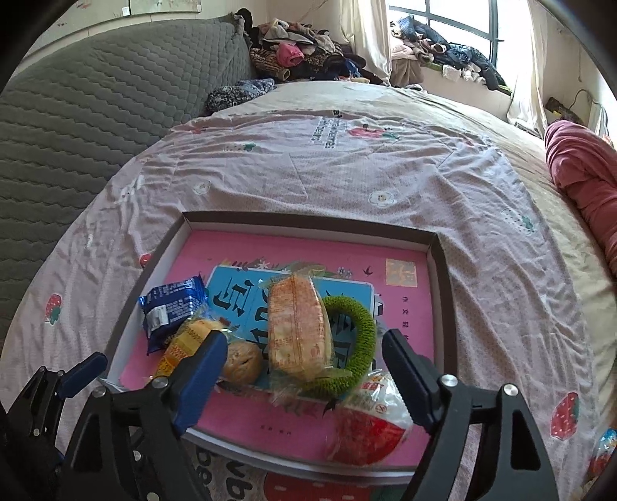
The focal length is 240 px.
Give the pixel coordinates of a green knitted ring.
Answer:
(359, 335)

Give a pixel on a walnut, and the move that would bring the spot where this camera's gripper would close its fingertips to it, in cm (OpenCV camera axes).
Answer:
(241, 362), offset (-4.9, 3.2, 3.1)

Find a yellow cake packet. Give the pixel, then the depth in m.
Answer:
(185,343), 0.160 m

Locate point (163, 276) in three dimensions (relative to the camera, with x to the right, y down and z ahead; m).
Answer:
(-0.167, 0.009, 0.241)

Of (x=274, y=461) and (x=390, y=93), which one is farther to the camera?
(x=390, y=93)

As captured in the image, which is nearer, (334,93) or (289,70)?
(334,93)

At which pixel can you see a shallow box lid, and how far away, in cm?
(440, 270), 20.3 cm

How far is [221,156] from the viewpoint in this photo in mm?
404

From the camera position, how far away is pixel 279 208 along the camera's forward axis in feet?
0.913

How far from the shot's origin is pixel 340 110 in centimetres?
52.0

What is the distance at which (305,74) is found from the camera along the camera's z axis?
1140 millimetres

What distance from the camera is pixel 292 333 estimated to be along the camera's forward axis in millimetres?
154

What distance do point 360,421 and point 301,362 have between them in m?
0.053

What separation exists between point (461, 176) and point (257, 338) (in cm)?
39.8

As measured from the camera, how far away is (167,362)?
15.4 cm

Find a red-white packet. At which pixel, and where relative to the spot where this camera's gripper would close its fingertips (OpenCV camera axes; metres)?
(366,428), offset (0.033, 0.052, -0.021)

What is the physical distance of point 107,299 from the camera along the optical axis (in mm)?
232

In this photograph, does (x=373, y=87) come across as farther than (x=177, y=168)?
Yes

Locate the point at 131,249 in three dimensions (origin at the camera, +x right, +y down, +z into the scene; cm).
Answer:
(-25.9, -3.0, 28.0)

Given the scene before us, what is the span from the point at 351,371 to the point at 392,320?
0.066 m

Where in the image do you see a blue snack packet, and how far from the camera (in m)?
(172, 308), 0.193 m

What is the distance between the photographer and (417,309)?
20.1 cm

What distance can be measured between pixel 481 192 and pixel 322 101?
0.662m
